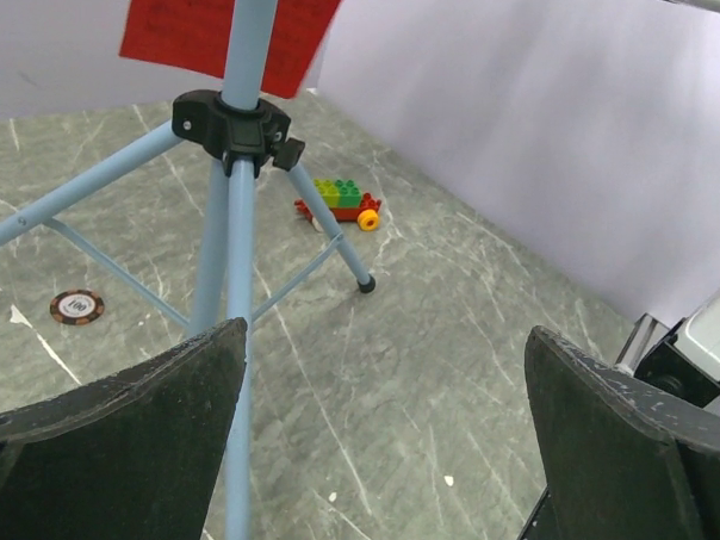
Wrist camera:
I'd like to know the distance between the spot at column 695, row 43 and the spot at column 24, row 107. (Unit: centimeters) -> 80.8 cm
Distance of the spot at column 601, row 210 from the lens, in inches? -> 28.6 in
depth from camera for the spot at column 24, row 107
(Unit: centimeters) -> 64.1 cm
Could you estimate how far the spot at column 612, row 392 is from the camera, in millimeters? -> 90 mm
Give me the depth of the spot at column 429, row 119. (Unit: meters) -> 0.860 m
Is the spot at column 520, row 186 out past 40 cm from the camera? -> yes
